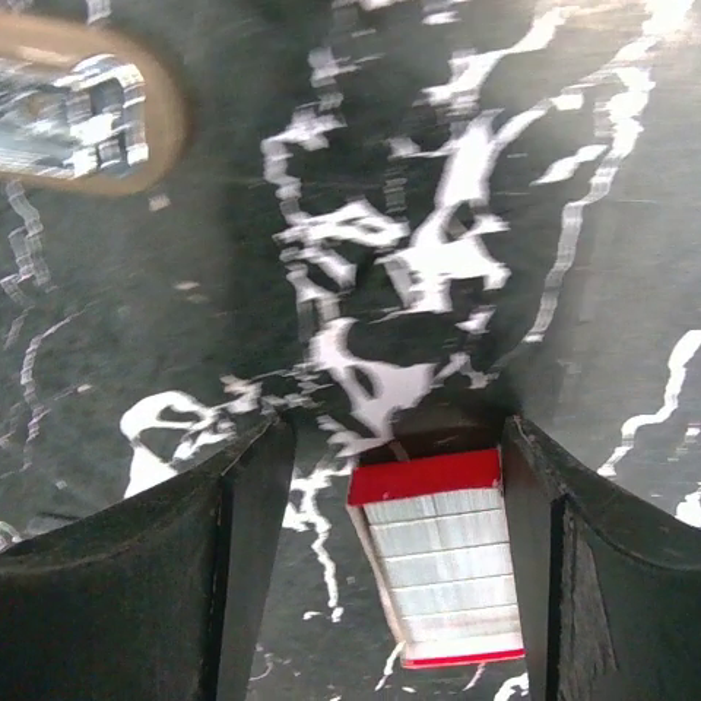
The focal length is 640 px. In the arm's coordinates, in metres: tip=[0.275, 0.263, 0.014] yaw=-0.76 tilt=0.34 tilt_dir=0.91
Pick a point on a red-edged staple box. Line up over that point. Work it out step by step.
Red-edged staple box: at (443, 558)
Where the gripper would land: (391, 427)
Error right in the image ≈ 0.013 m
Error up in the image ≈ -0.034 m
Image right, in the arm's axes = (cos(yaw), sin(yaw)) = (cos(-0.76), sin(-0.76)) = (0.725, -0.689)
Image up, in the arm's axes = (-sin(yaw), cos(yaw)) = (0.689, 0.725)
Move = error right * image right + error up * image up = 0.013 * (0.725, -0.689) + (-0.034) * (0.689, 0.725) = (-0.014, -0.034) m
New position = tip + move = (0.275, 0.263) + (-0.014, -0.034) = (0.261, 0.229) m
Distance to move = sqrt((-0.014)^2 + (-0.034)^2) = 0.037 m
Lined up to begin with (within 0.02 m)? 0.037 >= 0.02, so no
